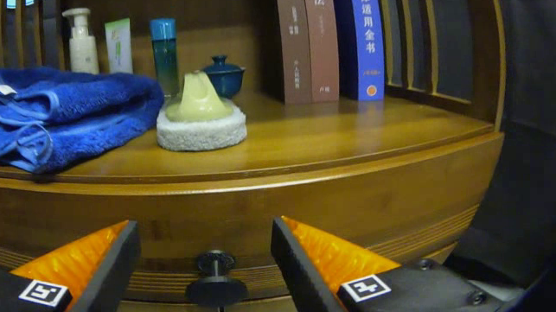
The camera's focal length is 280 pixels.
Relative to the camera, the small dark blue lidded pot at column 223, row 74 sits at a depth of 362 mm.
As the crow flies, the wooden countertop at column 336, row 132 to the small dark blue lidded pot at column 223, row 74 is 200 mm.
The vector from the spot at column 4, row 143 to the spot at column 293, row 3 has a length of 356 mm.
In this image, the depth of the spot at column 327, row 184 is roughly 175 mm.
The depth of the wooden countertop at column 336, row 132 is 244 mm.
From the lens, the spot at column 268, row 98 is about 389 mm away.
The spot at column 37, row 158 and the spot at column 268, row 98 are 308 mm apart.
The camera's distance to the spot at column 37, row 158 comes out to 130 mm.
